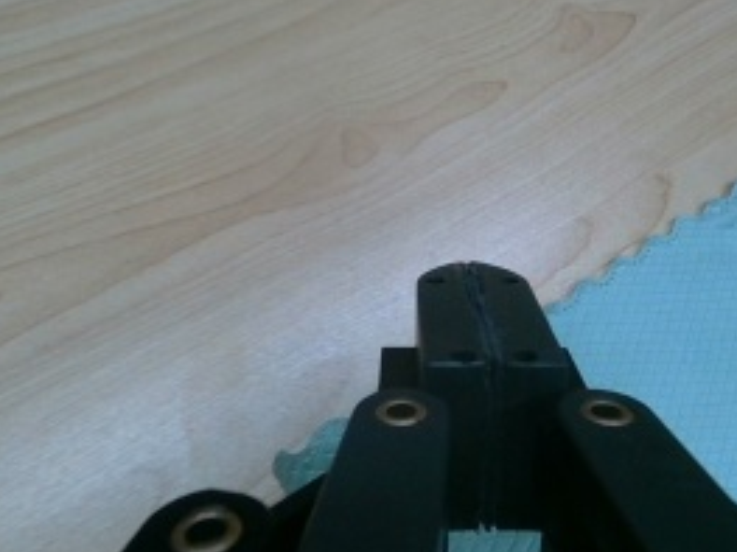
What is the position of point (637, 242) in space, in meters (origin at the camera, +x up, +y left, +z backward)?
(0.010, -0.081, -0.177)

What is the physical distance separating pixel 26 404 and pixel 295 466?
0.065 m

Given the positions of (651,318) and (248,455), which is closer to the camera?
(248,455)

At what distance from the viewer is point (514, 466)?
80 mm

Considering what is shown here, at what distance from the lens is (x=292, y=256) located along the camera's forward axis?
0.555 feet

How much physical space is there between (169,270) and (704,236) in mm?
156

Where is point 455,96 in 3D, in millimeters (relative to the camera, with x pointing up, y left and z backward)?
(59, -29, -201)

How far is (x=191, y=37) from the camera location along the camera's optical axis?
206 millimetres

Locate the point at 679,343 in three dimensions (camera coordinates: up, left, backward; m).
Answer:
(-0.019, -0.086, -0.162)

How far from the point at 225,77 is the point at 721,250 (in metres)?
0.164

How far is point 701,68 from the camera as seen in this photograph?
214 mm

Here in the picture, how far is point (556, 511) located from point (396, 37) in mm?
180

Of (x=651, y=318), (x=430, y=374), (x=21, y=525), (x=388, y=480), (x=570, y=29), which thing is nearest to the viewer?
(x=388, y=480)

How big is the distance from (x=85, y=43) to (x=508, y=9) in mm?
147

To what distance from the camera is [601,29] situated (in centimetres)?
22.1

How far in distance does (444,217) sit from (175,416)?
0.090 meters

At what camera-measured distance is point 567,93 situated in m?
0.204

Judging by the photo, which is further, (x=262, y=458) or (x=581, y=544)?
(x=262, y=458)

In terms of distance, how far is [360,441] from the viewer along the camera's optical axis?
68 mm

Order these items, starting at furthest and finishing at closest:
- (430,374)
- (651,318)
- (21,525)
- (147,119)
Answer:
(147,119)
(651,318)
(21,525)
(430,374)

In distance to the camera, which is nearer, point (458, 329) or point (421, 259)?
point (458, 329)

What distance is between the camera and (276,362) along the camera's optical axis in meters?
0.155

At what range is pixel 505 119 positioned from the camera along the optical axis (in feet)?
0.646
